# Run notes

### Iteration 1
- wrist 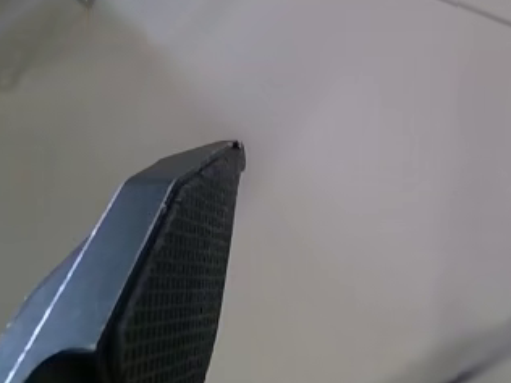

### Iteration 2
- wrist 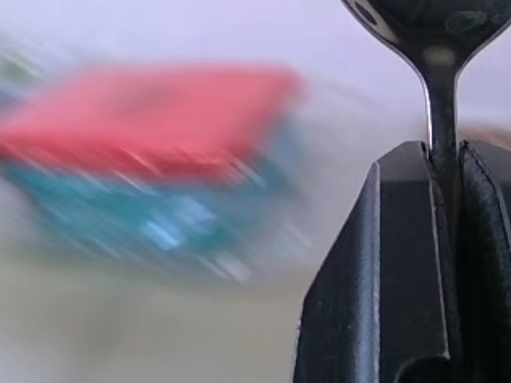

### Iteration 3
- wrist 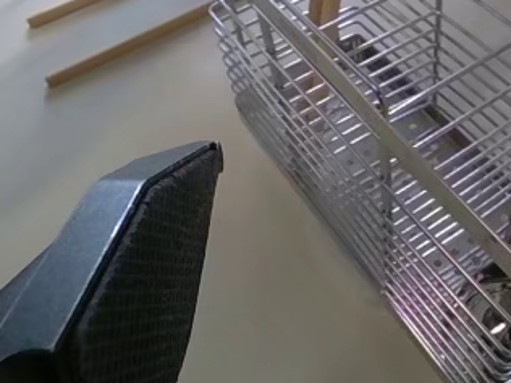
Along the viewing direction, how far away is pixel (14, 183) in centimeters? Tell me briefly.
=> Roughly 37.2 centimetres.
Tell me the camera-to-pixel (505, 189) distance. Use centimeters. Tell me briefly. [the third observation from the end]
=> Roughly 23.7 centimetres from the viewpoint.
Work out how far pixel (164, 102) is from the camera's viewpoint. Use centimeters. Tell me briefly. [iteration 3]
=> Its depth is about 39.0 centimetres.
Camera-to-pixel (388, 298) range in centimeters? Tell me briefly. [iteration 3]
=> Maybe 28.7 centimetres.
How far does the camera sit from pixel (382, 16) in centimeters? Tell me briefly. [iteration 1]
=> The camera is 28.3 centimetres from pixel (382, 16).
